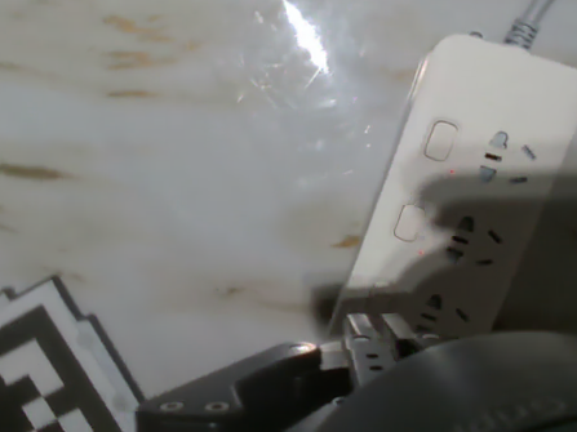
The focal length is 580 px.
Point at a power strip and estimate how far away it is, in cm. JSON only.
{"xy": [497, 98], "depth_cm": 27.4}
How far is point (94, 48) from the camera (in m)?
0.32
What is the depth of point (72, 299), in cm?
34.9
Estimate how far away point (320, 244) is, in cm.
32.4
